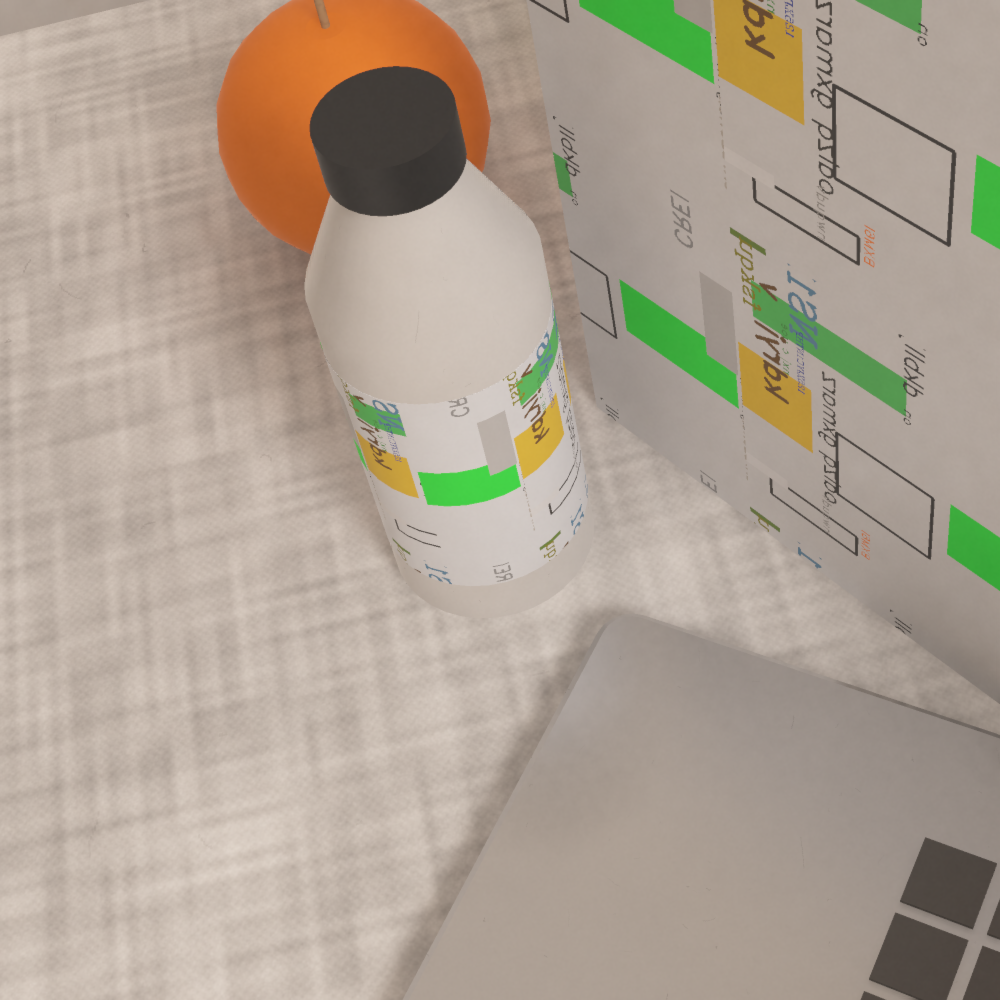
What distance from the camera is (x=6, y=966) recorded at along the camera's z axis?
0.434 meters

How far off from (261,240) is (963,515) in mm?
257

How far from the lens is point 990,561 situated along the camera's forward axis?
1.298 ft

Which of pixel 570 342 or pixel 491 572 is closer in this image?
pixel 491 572

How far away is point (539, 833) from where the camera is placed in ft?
1.379

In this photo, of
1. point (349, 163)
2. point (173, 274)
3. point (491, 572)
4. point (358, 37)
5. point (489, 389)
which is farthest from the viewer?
point (173, 274)

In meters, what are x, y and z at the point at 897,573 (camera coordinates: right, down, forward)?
(0.093, 0.017, 0.432)

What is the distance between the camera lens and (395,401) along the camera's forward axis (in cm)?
40.3

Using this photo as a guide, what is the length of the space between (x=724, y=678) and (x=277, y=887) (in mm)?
116

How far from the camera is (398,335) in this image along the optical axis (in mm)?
388

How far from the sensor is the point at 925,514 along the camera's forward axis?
404 mm

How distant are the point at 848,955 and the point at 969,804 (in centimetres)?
4.5

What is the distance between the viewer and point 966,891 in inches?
15.58

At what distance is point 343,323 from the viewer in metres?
0.393

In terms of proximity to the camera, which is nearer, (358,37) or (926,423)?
(926,423)

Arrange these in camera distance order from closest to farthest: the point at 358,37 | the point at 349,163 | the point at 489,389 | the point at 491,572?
the point at 349,163 → the point at 489,389 → the point at 491,572 → the point at 358,37

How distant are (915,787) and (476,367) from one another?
0.445ft

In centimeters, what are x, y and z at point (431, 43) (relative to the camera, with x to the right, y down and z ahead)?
(-1.9, -12.6, 51.0)

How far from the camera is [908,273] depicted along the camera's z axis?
1.151 feet

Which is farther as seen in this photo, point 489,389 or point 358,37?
point 358,37

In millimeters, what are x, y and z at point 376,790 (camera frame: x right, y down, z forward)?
(-30, 70, 447)

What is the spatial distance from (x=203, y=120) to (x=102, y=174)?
37 millimetres

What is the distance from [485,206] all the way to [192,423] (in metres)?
0.167
